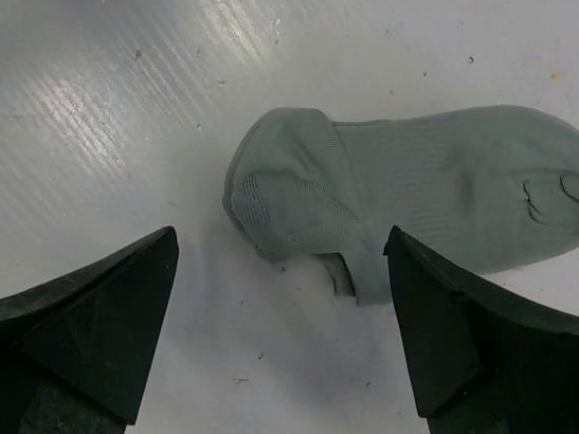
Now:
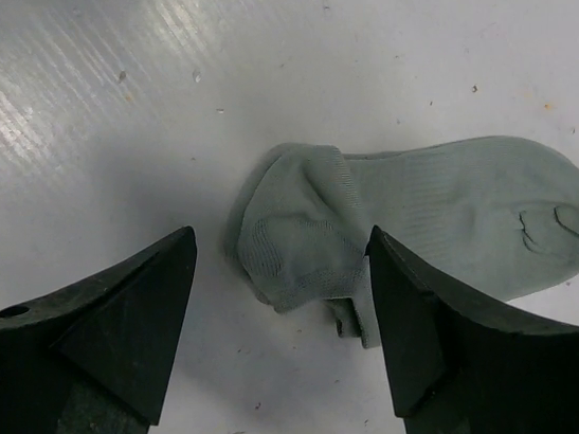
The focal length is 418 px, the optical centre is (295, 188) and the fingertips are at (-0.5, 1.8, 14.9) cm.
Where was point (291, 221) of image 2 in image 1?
[279, 178]
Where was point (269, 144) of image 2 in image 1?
[264, 110]
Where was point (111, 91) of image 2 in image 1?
[129, 67]
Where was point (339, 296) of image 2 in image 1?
[328, 251]
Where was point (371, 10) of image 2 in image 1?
out of view
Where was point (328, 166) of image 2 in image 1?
[314, 128]
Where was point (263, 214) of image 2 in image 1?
[252, 170]
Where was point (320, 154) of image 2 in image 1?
[306, 116]
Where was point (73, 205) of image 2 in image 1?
[99, 163]
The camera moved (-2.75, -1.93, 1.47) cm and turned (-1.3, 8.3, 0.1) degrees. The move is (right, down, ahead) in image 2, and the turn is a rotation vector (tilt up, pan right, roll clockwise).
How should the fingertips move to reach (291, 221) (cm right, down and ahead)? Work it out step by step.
Same point in image 1: (279, 178)
Lens distortion: small
Corrected for the turn = (279, 178) rotated by (1.3, -8.3, -0.1) degrees = (218, 168)
Parallax in x = 218 - 291 = -73 px
Pixels from centre = 218 - 295 = -77 px
Depth = (focal length × move right - pixels from centre × move ahead) / parallax = (418 × (-2.75) - (-77) × 1.47) / (-73) = (-1149.5 - (-113.19)) / (-73) = -1036.31 / (-73) = 14.2 cm
Right of the camera = (x - centre x) × depth / focal length = (291 - 295) × 14.2 / 418 = -0.1 cm
Down from the camera = (y - centre y) × depth / focal length = (221 - 188) × 14.2 / 418 = 1.1 cm
Offset = (right, down, depth) - fingertips = (-0.1, 1.1, 14.2) - (-0.5, 1.8, 14.9) = (0.4, -0.7, -0.7) cm
Between the fingers? maybe
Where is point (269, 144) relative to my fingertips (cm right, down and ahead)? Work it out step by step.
Same point in image 1: (264, 110)
Lens distortion: small
Corrected for the turn = (264, 110) rotated by (1.3, -8.3, -0.1) degrees = (202, 98)
Parallax in x = 202 - 269 = -67 px
Pixels from centre = 202 - 295 = -93 px
Depth = (focal length × move right - pixels from centre × move ahead) / parallax = (418 × (-2.75) - (-93) × 1.47) / (-67) = (-1149.5 - (-136.71)) / (-67) = -1012.79 / (-67) = 15.1 cm
Right of the camera = (x - centre x) × depth / focal length = (269 - 295) × 15.1 / 418 = -0.9 cm
Down from the camera = (y - centre y) × depth / focal length = (144 - 188) × 15.1 / 418 = -1.6 cm
Offset = (right, down, depth) - fingertips = (-0.9, -1.6, 15.1) - (-0.5, 1.8, 14.9) = (-0.4, -3.4, 0.2) cm
Between the fingers? no
